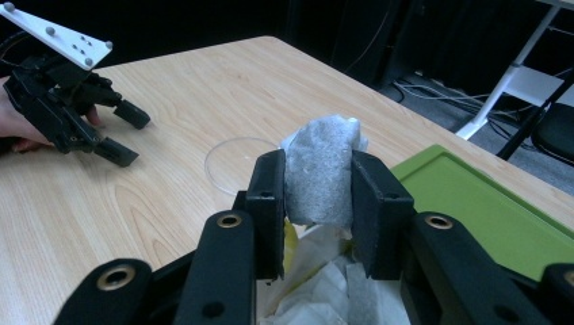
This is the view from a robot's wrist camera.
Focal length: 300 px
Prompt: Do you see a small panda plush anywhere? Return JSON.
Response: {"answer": false}

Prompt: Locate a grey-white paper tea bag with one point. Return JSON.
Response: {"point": [320, 168]}

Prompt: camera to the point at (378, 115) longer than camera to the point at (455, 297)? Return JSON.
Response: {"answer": true}

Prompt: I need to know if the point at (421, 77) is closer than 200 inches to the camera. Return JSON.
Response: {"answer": true}

